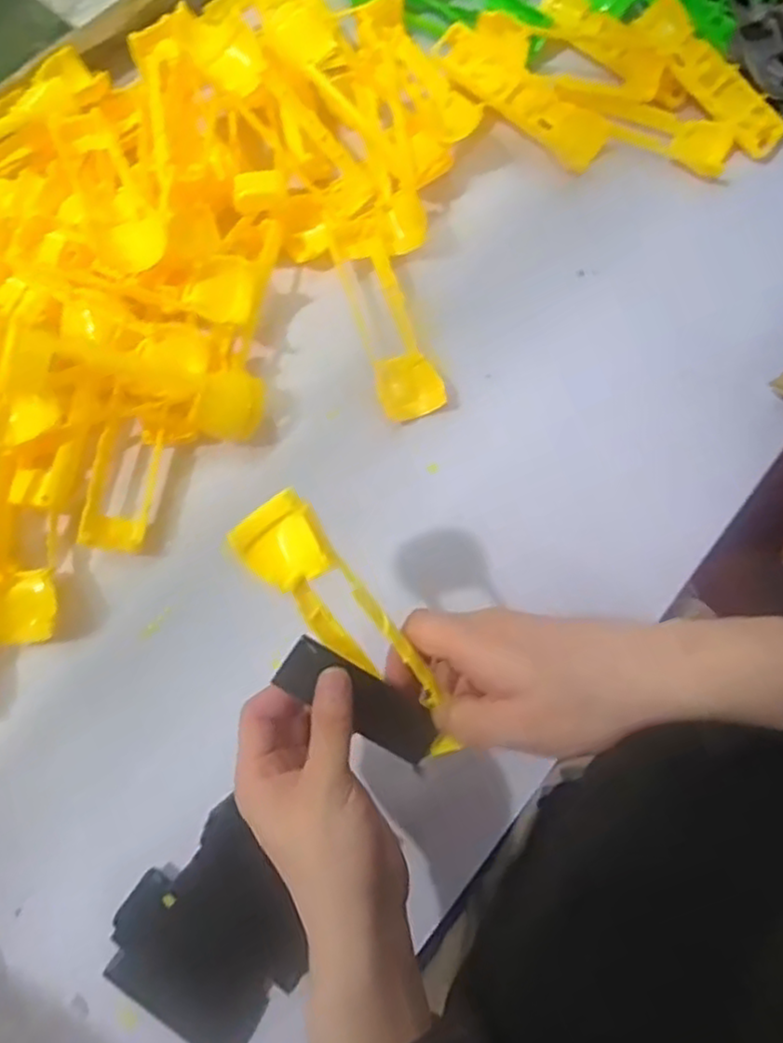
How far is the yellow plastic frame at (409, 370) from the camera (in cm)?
53.4
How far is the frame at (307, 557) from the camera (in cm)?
35.4
